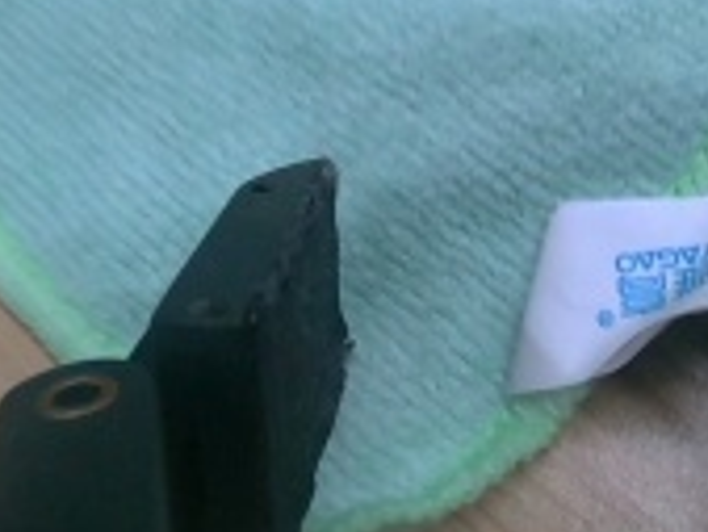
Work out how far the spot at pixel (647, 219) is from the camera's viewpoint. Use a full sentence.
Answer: As far as I can tell, the spot at pixel (647, 219) is 92 millimetres from the camera.
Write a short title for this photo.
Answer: Gripper above a green cloth
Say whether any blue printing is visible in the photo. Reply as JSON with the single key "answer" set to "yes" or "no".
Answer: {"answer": "yes"}
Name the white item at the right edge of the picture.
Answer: a fabric tag
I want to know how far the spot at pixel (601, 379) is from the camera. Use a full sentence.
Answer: In camera coordinates, the spot at pixel (601, 379) has a depth of 102 millimetres.
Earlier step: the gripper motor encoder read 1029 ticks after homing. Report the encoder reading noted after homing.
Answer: 1029 ticks
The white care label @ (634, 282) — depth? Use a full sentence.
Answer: Along the camera's viewing axis, the white care label @ (634, 282) is 92 millimetres out.
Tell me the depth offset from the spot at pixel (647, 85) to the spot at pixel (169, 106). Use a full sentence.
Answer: The spot at pixel (169, 106) sits deeper in the scene than the spot at pixel (647, 85), by 26 millimetres.
